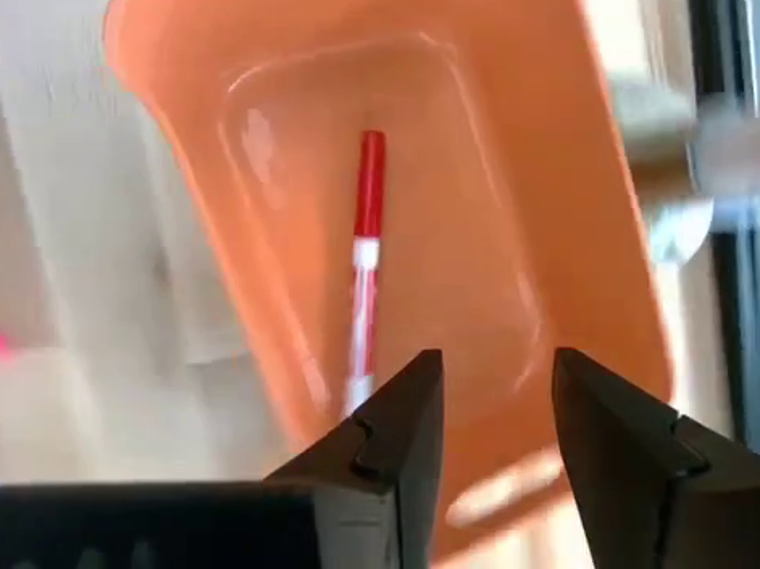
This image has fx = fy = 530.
How much does the wrist need to advance for the fingertips to be even with the red marker at (373,141)? (Unit: centimetres) Reply in plain English.
=> The gripper's remaining advance to be level with the red marker at (373,141) is 13 cm.
Is the red marker at (373,141) positioned to the left or right of the gripper in this frame? Reply in plain English.
=> Relative to the end effector, the red marker at (373,141) falls on the left.
